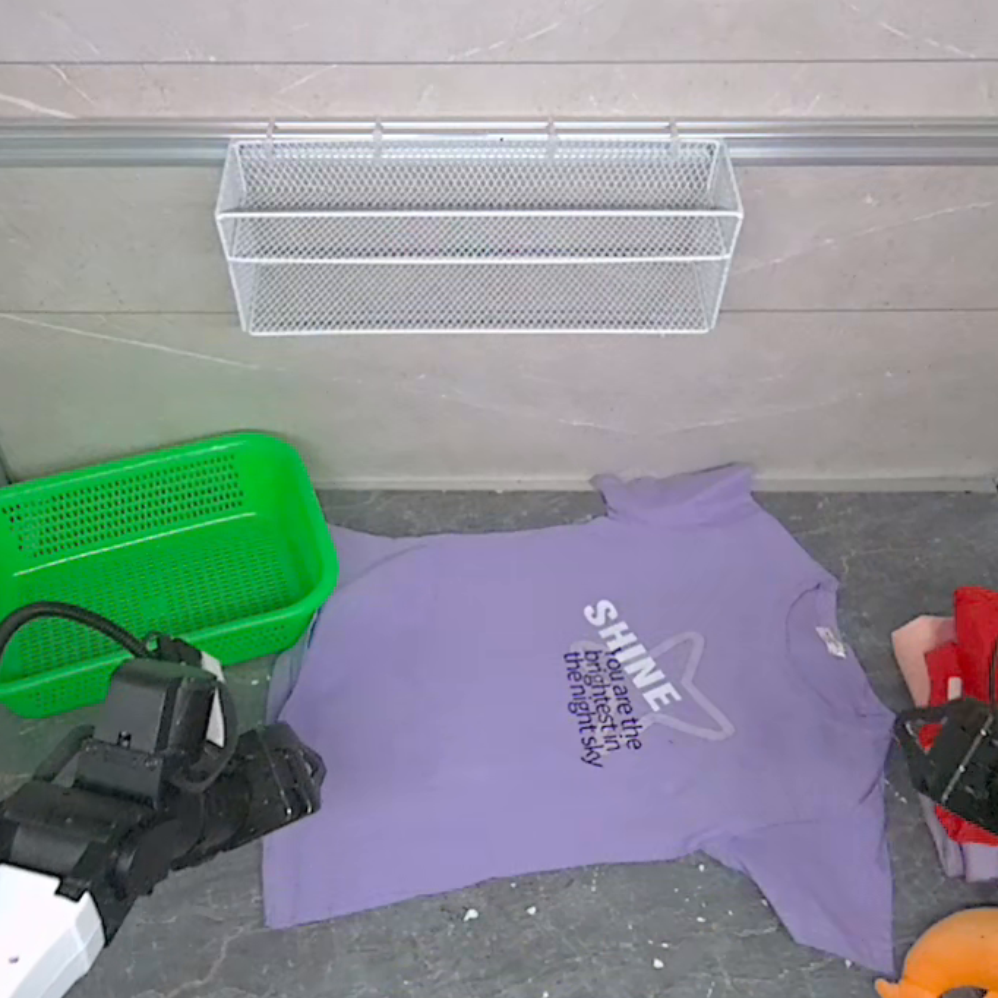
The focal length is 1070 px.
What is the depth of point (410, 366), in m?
1.140
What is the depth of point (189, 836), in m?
0.645
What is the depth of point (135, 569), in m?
1.148
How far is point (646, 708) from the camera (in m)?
1.042
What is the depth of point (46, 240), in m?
1.023
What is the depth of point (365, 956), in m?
0.886
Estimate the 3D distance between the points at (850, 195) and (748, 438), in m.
0.294
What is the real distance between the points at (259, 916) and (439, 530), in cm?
47.2
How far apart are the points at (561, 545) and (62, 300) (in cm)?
58.2
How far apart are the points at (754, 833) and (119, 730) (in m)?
0.581
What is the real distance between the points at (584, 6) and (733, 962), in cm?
79.0
